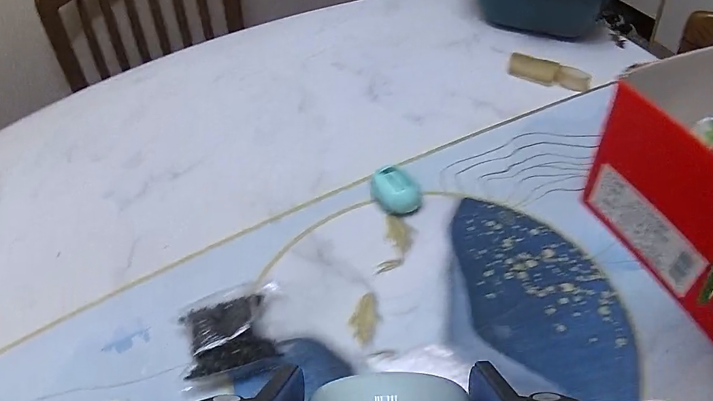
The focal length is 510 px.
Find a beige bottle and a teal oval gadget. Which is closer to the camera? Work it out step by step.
Beige bottle: pixel (549, 71), depth ≈ 46.1 cm
Teal oval gadget: pixel (396, 199), depth ≈ 34.6 cm
Depths: 34.6 < 46.1
Closer: teal oval gadget
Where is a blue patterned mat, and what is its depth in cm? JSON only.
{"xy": [528, 276], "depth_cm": 32.3}
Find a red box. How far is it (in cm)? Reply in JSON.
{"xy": [665, 207], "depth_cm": 28.9}
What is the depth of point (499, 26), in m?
0.544
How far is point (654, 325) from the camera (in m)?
0.297
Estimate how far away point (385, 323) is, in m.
0.303
